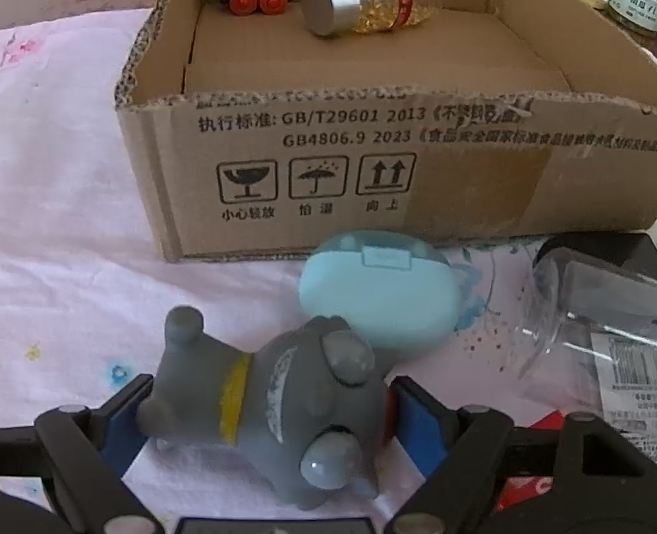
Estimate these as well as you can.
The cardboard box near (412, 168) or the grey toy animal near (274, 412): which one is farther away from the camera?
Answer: the cardboard box
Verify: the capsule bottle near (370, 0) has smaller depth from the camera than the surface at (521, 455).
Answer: no
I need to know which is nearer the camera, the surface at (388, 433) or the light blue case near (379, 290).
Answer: the surface at (388, 433)
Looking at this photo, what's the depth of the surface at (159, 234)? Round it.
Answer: 18 centimeters
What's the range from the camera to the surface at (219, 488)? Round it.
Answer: 14 centimeters
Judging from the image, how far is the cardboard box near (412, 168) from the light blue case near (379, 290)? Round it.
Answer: 4 centimeters
